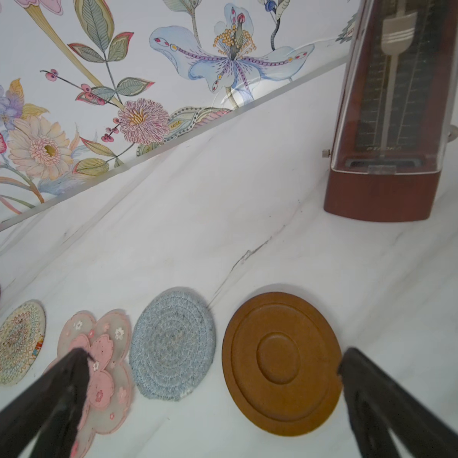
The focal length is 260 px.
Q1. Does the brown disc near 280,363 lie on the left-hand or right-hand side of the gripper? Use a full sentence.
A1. To bring the tool in line with the brown disc near 280,363, nudge it right.

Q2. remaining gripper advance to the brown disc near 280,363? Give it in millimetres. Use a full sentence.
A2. The forward distance from the fingertips along the tool axis to the brown disc near 280,363 is 91mm.

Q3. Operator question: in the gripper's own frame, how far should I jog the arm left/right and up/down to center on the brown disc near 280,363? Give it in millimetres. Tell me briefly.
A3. You'd move 66mm to the right and 130mm down.

